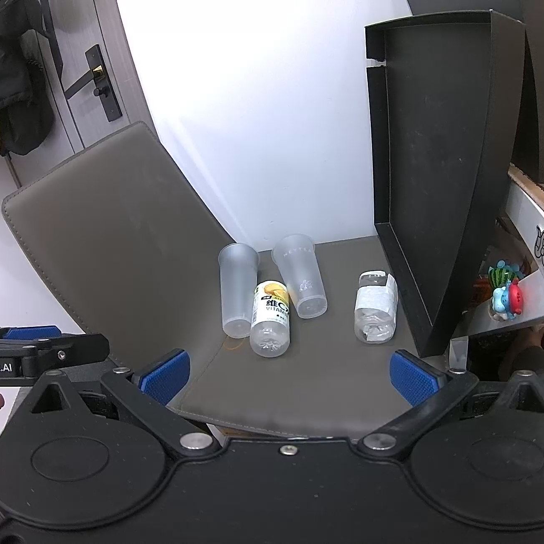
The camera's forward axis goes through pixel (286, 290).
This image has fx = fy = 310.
Determine the vector, in cm, from the camera's origin to the white label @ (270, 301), with components along x right, y up, z forward.
(-3.1, -3.7, 50.0)
Please provide the camera-relative position of the frosted translucent plastic cup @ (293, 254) as an (x, y, z) triple in cm, using the convention x right, y up, z forward.
(0.7, 4.3, 56.5)
